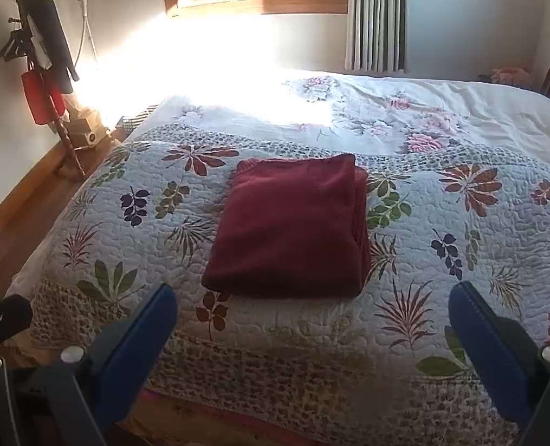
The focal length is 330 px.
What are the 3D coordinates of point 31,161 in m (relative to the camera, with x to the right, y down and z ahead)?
(-1.992, -0.433, 2.128)

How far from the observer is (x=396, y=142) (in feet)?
3.456

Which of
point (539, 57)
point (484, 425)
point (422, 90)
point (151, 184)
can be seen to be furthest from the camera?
point (539, 57)

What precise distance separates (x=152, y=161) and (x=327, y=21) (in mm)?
1748

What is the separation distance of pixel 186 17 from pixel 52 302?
7.403 ft

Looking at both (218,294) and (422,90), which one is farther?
(422,90)

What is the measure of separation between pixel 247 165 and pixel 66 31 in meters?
2.627

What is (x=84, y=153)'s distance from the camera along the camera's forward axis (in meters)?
2.446

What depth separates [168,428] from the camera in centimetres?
62.7

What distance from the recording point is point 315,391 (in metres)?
0.464

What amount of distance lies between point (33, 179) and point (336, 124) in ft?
7.903

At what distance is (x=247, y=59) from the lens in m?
2.195

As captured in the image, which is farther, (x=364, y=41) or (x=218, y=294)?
(x=364, y=41)

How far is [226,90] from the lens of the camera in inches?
61.18

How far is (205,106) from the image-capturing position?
4.751ft

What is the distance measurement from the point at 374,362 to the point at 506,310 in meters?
0.282

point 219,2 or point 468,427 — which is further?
point 219,2

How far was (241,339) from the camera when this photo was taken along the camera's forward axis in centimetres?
47.3

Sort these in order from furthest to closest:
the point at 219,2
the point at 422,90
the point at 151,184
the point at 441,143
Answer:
the point at 219,2 > the point at 422,90 > the point at 441,143 > the point at 151,184

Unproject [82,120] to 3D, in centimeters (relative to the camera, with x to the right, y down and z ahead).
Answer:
(-161.6, -79.0, 232.3)

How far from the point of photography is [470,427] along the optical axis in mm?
372

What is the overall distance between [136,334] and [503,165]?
2.597ft

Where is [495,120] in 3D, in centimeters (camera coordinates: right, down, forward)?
(82.2, -37.5, 100.8)
